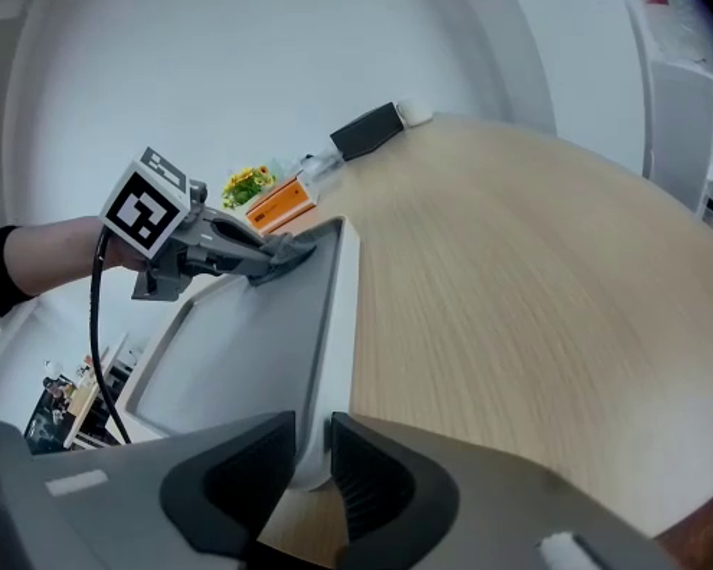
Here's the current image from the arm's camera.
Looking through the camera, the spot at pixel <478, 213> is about 198 mm away.
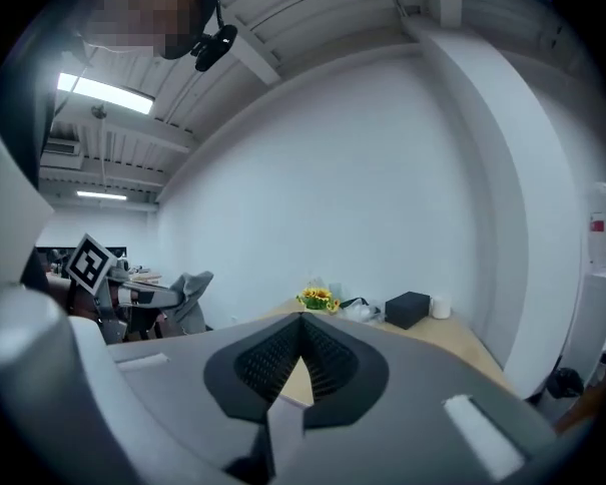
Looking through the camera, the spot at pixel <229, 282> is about 1446 mm away.
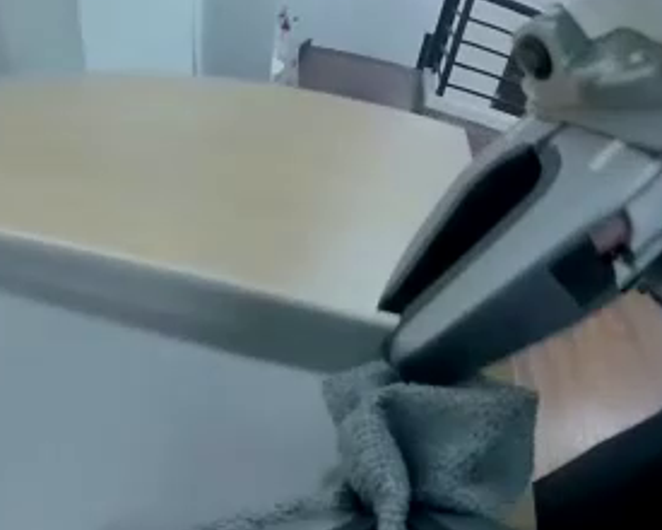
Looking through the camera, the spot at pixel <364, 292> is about 194 mm away.
